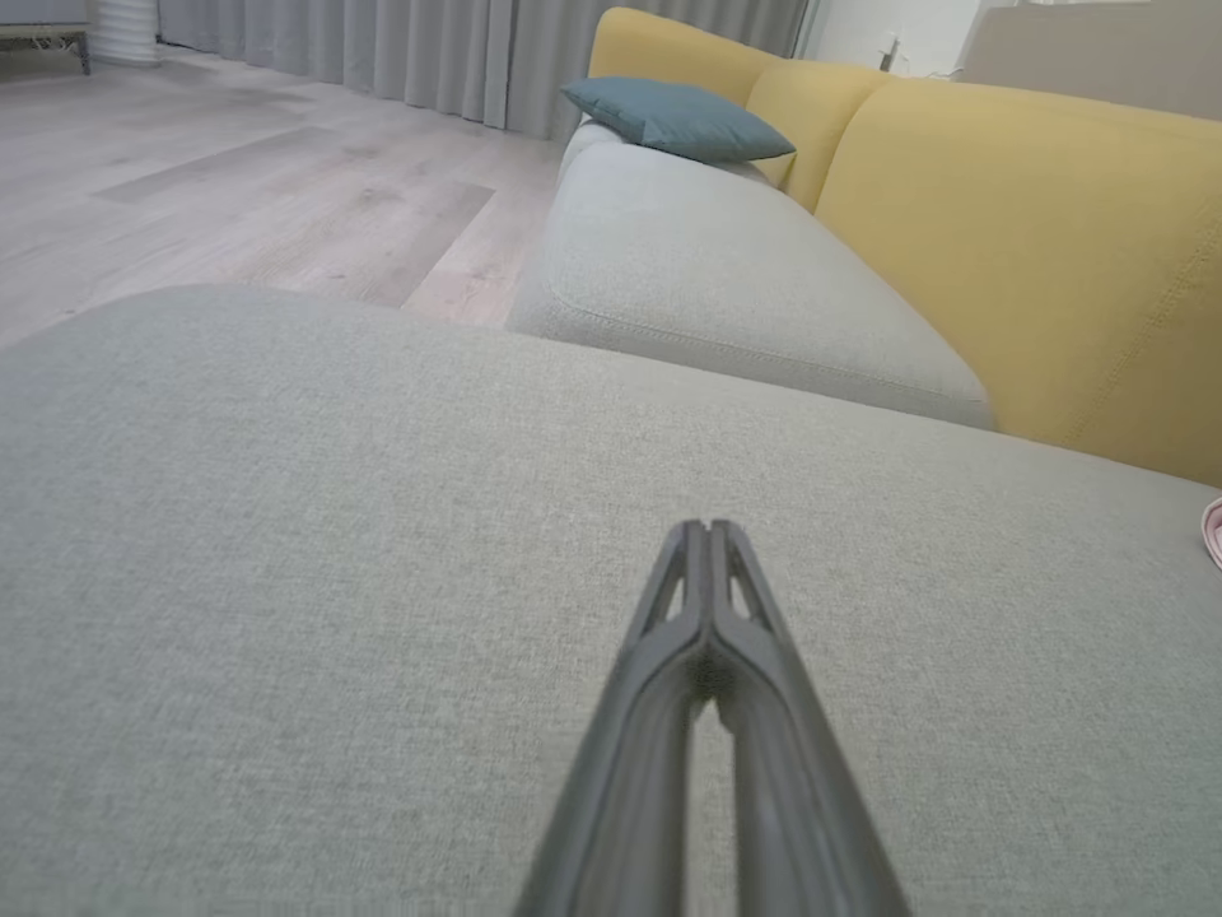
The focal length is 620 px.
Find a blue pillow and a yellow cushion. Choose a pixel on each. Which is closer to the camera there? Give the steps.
Blue pillow: at (677, 119), depth ≈ 154.1 cm
Yellow cushion: at (1146, 256), depth ≈ 62.7 cm
Depths: 62.7 < 154.1
Answer: yellow cushion
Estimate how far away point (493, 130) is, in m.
3.17
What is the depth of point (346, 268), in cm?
132.5
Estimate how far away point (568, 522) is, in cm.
26.9
